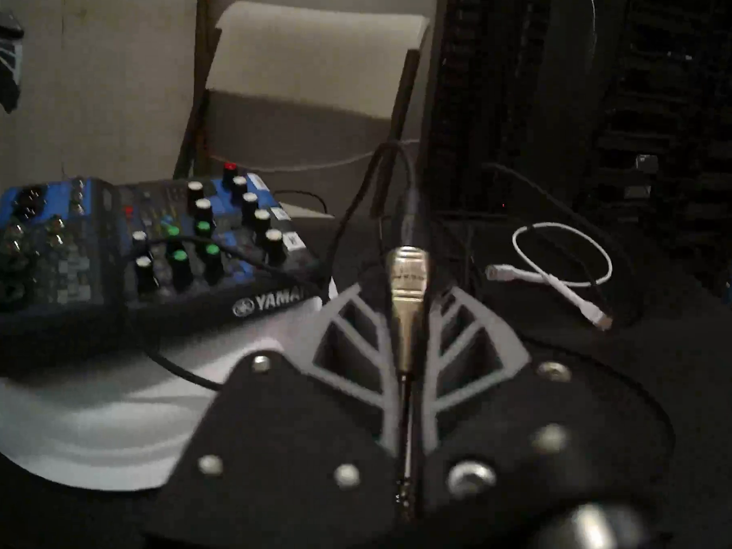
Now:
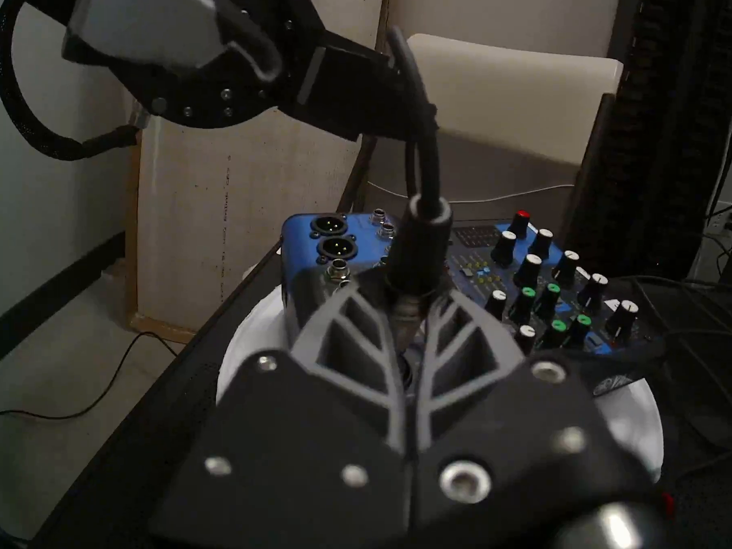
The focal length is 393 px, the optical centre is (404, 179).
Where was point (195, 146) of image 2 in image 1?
[28, 141]
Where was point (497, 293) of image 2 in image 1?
[143, 235]
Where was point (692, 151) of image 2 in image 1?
[518, 99]
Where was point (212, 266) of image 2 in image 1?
hidden
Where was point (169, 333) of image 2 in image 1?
hidden
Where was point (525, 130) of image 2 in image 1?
[344, 91]
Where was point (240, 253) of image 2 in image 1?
hidden
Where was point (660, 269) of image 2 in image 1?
[504, 210]
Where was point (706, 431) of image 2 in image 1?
hidden
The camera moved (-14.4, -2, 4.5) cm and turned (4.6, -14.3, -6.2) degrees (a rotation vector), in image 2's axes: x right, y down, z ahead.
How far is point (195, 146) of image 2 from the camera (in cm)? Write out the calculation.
In image 1: (28, 141)
Lens distortion: too large to triangulate
Estimated depth ≈ 99.1 cm
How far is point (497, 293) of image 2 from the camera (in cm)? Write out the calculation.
In image 1: (143, 235)
Lens distortion: too large to triangulate
Estimated depth ≈ 19.5 cm
